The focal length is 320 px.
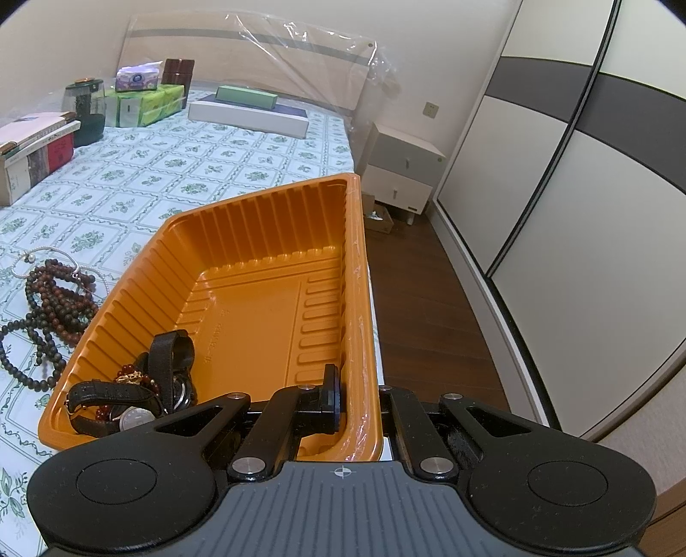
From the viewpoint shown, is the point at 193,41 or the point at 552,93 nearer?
the point at 552,93

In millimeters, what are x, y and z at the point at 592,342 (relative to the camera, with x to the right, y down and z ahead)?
(789, 145, 785)

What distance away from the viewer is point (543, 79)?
3.398 ft

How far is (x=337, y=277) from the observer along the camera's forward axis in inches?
10.78

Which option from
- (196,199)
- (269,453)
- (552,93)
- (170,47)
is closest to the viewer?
(269,453)

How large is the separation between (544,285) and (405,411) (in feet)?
4.002

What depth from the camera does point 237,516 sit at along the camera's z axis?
4.0cm

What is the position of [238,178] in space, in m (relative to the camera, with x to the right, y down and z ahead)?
(-0.191, -0.216, 0.540)

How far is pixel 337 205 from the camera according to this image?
289mm

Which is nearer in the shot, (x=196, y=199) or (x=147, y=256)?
(x=147, y=256)

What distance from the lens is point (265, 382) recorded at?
206 millimetres

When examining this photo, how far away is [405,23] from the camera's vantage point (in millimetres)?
1331

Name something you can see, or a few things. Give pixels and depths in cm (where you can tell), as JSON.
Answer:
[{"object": "thin pearl bracelet", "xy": [25, 256]}, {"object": "red bead bracelet", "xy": [130, 372]}, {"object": "orange tray", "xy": [257, 309], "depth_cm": 26.4}, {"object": "dark bead necklace", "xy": [56, 300]}, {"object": "nightstand", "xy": [403, 171], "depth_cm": 166.1}]

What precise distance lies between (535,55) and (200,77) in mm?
1865

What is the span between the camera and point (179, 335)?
0.703ft

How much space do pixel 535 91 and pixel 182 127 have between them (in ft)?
4.956

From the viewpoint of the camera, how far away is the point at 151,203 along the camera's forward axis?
0.404 meters

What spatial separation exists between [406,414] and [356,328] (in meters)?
0.054
